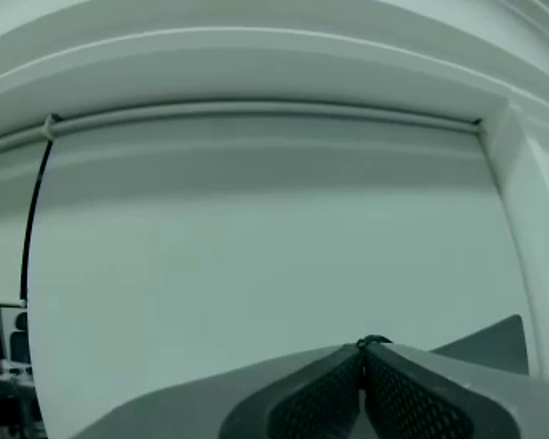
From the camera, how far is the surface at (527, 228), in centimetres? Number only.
59.4
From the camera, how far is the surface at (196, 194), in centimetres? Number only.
71.3
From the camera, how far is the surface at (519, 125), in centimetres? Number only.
60.1
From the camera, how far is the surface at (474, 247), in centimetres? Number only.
64.5
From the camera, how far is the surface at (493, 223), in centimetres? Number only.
67.3
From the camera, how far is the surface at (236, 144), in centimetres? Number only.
76.5
